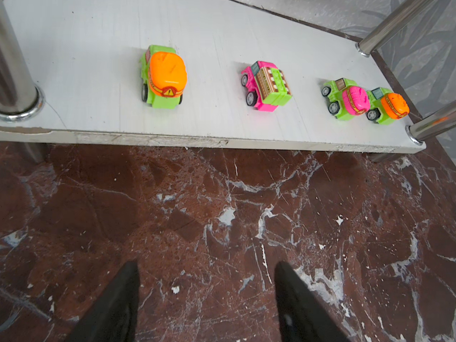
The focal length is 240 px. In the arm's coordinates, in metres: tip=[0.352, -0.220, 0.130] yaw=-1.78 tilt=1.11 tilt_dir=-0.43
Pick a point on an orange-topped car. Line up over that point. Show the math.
Orange-topped car: pixel (164, 76)
Going straight down, the gripper lands at: (145, 296)
Error right in the picture ≈ -0.023 m, ignoring height (the point only appears right of the landing spot because of the viewpoint)
Error up in the picture ≈ 0.114 m
Picture right, in the arm's axes = (cos(yaw), sin(yaw)) = (cos(-1.78), sin(-1.78)) = (-0.208, -0.978)
Picture up, in the arm's axes = (-sin(yaw), cos(yaw)) = (0.978, -0.208)
Move = error right * picture right + error up * picture up = -0.023 * (-0.208, -0.978) + 0.114 * (0.978, -0.208) = (0.116, -0.001) m
Goal = tip + move = (0.352, -0.220) + (0.116, -0.001) = (0.468, -0.221) m
Distance to move = sqrt(0.116^2 + (-0.001)^2) = 0.116 m
Already lined up (within 0.02 m)? 0.116 >= 0.02, so no
